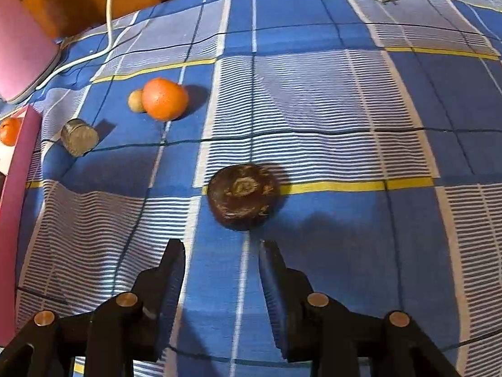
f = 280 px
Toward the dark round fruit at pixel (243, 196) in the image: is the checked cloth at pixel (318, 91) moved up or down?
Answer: down
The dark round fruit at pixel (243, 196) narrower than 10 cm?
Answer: Yes.
